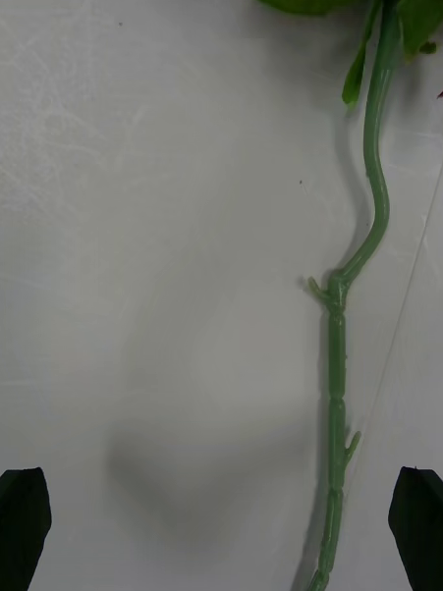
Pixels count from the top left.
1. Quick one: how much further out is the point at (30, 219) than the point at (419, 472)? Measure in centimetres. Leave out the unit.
3.1
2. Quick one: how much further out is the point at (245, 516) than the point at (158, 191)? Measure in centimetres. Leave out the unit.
2.1
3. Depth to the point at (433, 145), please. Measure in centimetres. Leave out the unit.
12.3
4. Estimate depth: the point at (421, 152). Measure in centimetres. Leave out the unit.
12.3
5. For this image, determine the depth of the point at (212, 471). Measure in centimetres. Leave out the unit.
14.0
